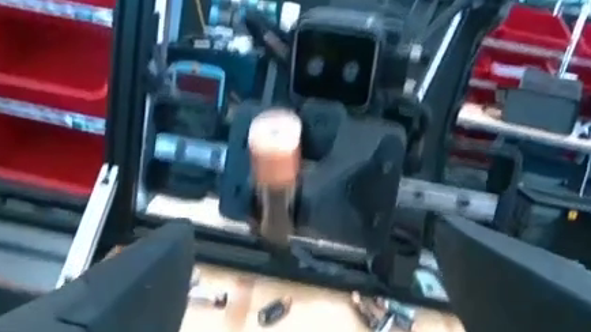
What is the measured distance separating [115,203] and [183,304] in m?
0.467

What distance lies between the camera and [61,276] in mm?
452

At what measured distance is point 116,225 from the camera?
0.534 meters

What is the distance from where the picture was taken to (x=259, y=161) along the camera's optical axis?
0.145 metres

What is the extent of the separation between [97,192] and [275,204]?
16.05 inches

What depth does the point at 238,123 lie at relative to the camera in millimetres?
202

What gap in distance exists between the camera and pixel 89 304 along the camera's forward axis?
62 millimetres

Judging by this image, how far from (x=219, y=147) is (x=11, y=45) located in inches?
60.12

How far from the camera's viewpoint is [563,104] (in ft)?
8.892

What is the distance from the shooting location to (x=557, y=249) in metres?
2.291

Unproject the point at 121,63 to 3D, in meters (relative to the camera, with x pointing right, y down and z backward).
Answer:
(-0.190, -0.113, -0.469)

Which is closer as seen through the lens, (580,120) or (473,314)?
(473,314)

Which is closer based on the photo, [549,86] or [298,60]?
[298,60]

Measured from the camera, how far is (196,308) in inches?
18.68

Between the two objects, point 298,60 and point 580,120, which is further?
point 580,120

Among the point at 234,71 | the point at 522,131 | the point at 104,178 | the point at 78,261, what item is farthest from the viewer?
the point at 522,131

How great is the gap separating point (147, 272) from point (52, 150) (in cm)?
161.0

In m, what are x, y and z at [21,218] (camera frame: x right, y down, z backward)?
(-0.354, 0.068, -0.547)

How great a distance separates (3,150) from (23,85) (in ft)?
0.905

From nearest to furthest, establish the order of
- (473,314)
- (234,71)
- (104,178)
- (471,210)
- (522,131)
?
(473,314), (471,210), (104,178), (234,71), (522,131)

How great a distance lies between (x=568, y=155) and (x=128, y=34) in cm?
328.2

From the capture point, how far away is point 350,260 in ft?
1.967

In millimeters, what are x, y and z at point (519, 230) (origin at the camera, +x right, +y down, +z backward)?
(1141, 329, -2318)
